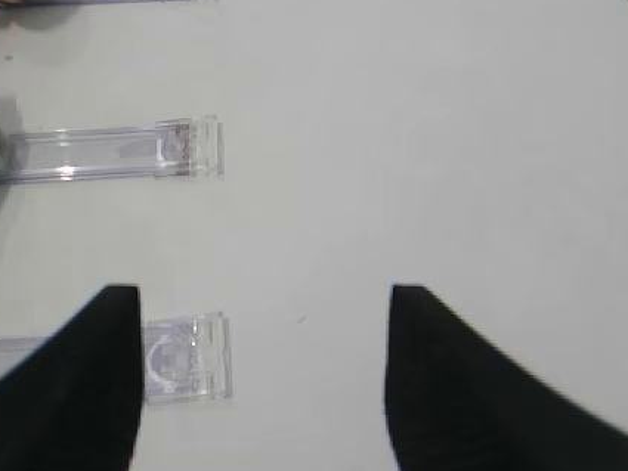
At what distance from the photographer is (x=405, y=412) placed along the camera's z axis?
4.44 inches

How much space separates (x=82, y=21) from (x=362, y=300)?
0.258m

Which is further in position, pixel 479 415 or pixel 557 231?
pixel 557 231

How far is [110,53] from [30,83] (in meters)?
0.051

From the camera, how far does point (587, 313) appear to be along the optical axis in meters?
0.361

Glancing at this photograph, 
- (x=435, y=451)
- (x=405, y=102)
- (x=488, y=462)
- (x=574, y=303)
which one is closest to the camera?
(x=488, y=462)

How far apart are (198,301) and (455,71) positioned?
0.705 ft

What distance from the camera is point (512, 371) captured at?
0.093m

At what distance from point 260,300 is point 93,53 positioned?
0.198 meters

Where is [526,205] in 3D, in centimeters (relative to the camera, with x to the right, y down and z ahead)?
(11.2, -1.6, 39.2)

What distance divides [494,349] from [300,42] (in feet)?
1.237

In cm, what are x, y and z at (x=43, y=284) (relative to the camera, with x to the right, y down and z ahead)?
(-13.2, 2.4, 34.8)

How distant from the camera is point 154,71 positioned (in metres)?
0.428

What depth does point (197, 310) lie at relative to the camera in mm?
347

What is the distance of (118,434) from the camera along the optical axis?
0.106 metres

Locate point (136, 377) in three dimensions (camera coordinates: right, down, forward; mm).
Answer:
(-28, 23, 115)

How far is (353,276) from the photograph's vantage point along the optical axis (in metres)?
0.364

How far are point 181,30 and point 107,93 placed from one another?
2.73 inches

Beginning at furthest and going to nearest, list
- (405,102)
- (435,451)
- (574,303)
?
(405,102), (574,303), (435,451)

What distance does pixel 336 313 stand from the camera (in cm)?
35.2

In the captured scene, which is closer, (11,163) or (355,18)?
(11,163)

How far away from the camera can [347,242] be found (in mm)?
374

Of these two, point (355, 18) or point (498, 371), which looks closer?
point (498, 371)
